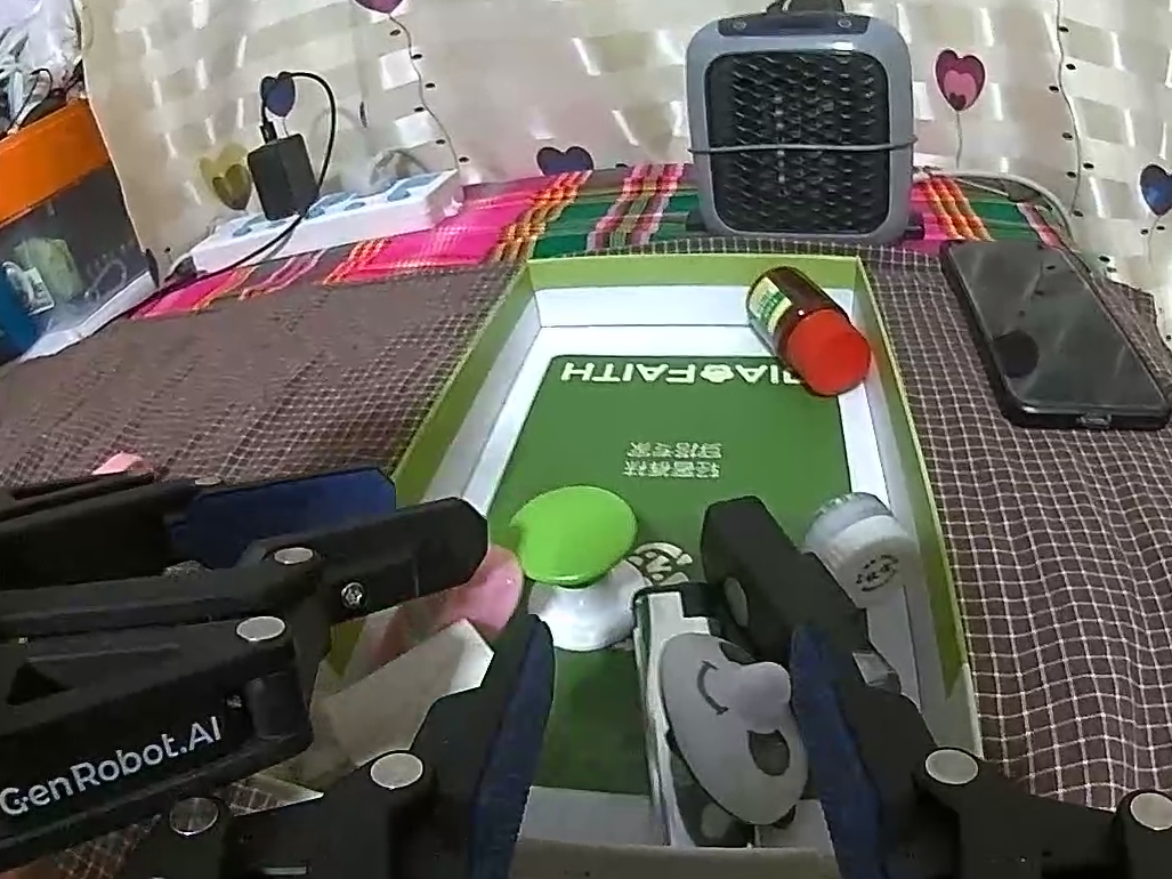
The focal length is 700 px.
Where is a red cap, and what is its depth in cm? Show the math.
Position in the image: (825, 348)
Opposite edges: (801, 319), (855, 386)
Size in pixels = sqrt((855 - 801)**2 + (386 - 319)**2) = 86 px
True size ~ 3.1 cm
Distance from the camera = focal length * true size / size in pixels = 700 * 3.1 / 86 = 25.2 cm
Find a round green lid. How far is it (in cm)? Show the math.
Position in the image: (571, 534)
Opposite edges: (520, 565), (625, 503)
Size in pixels = sqrt((625 - 520)**2 + (565 - 503)**2) = 122 px
True size ~ 3.1 cm
Distance from the camera = focal length * true size / size in pixels = 700 * 3.1 / 122 = 17.8 cm
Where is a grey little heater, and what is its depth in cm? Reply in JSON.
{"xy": [799, 101], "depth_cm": 31.0}
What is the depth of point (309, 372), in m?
0.32
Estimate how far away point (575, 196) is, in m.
0.49
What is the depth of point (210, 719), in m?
0.07
